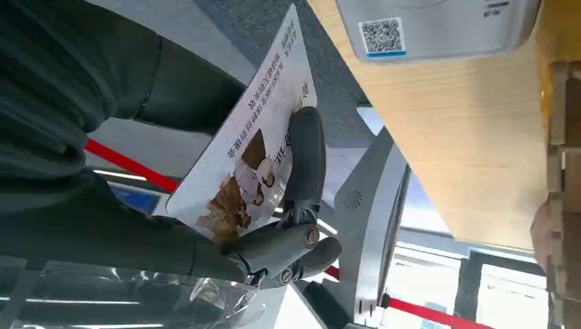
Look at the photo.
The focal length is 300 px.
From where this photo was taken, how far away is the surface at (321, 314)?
106.0 centimetres

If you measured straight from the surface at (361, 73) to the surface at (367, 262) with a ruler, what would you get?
111.7 centimetres

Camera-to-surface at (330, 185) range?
284.0 centimetres

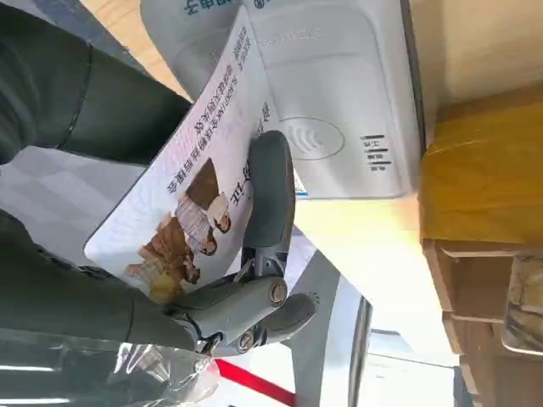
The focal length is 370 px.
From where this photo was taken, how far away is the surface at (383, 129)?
13.9 centimetres

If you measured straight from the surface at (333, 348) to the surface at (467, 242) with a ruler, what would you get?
121.6 centimetres

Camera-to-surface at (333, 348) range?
122.9 centimetres

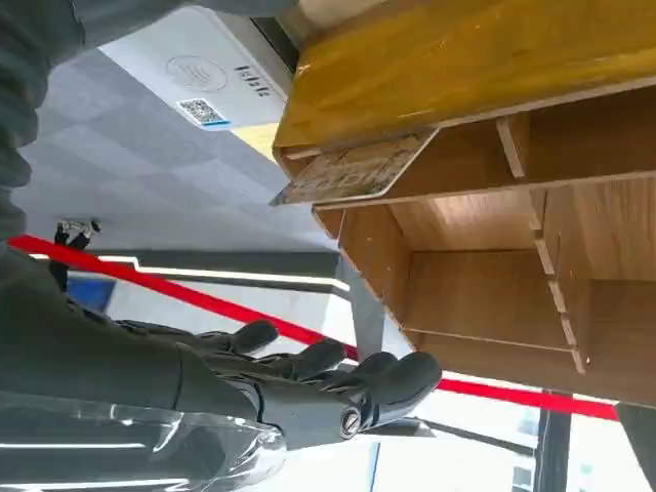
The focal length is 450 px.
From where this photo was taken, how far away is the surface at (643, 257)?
21.5 centimetres

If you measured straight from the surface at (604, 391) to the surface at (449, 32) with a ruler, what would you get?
18.5 centimetres

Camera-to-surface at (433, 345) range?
28.2 centimetres

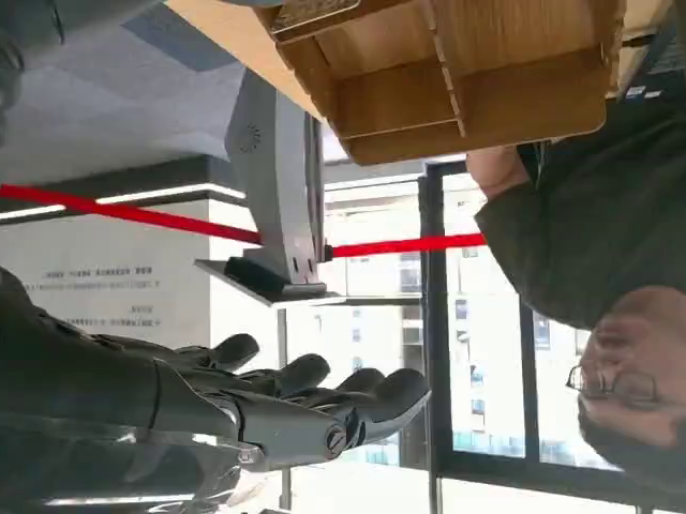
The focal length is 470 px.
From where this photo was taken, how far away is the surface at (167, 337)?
336.5 centimetres

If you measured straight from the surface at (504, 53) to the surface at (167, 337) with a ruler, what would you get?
341.8 centimetres

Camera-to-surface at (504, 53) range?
35.5 centimetres

